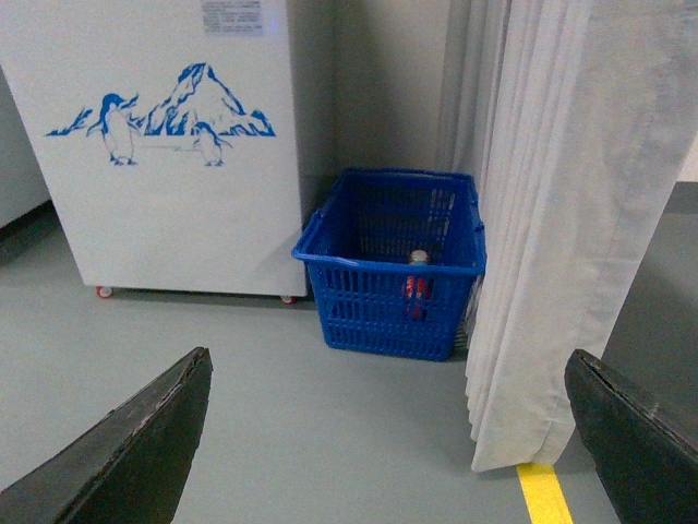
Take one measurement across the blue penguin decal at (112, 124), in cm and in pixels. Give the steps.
Actual span ≈ 12.6 cm
Endpoints: (110, 160), (114, 94)
Span in the image = √((114 - 110)² + (160 - 94)²) = 66 px
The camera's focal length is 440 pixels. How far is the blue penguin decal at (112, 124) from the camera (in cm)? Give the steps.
Depth = focal length × actual span / span in the image = 440 × 12.6 / 66 = 84.0 cm
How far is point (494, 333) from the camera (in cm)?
55.6
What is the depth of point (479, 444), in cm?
62.7
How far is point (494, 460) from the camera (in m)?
0.632
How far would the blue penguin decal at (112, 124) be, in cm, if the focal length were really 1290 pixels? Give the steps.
Depth = focal length × actual span / span in the image = 1290 × 12.6 / 66 = 246.3 cm
